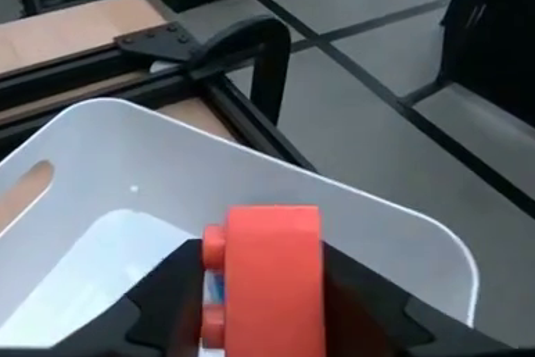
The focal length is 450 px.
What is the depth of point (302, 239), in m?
0.09
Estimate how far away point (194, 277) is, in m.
0.08
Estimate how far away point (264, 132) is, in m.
0.31
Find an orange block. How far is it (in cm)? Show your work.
Location: (265, 250)
Opposite edges: (225, 289), (322, 289)
Apparent span = 322 - 225 = 97 px
Real span ≈ 1.9 cm
Distance = focal length × real span / apparent span = 450 × 1.9 / 97 = 8.8 cm
